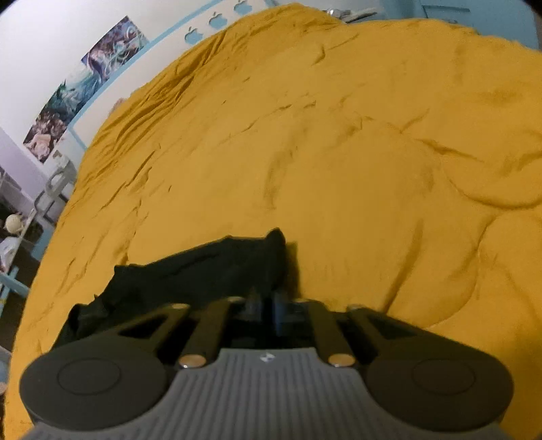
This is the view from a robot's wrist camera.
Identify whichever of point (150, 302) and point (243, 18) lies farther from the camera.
point (243, 18)

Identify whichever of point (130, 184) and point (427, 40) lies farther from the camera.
point (130, 184)

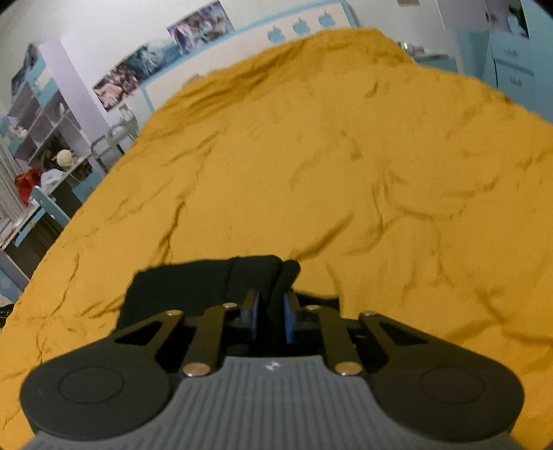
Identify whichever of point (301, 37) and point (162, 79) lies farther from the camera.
point (162, 79)

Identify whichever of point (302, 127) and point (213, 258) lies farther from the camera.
point (302, 127)

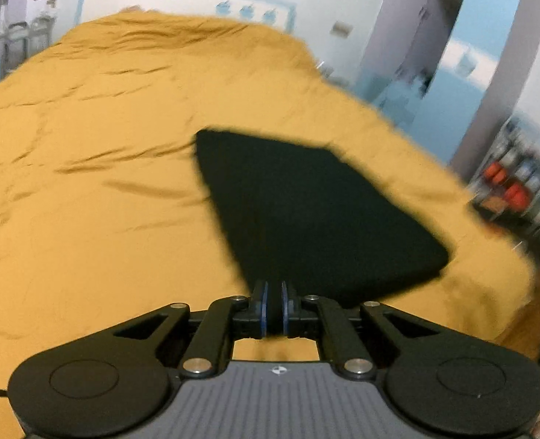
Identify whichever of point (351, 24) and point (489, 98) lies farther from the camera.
point (351, 24)

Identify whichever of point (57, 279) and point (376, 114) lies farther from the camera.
point (376, 114)

